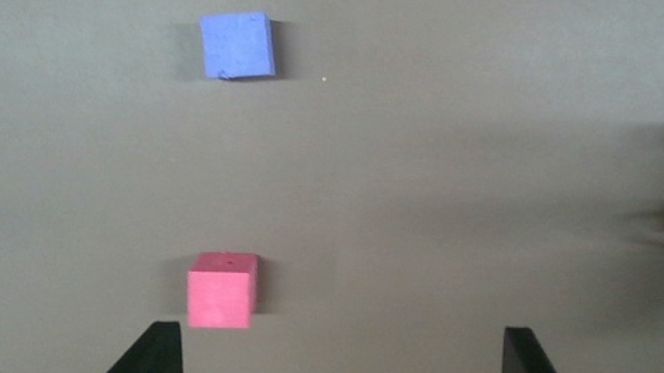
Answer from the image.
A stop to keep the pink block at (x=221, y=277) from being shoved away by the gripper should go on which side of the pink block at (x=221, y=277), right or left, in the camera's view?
left

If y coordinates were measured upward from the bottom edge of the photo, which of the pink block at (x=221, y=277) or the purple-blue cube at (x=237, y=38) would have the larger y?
the purple-blue cube

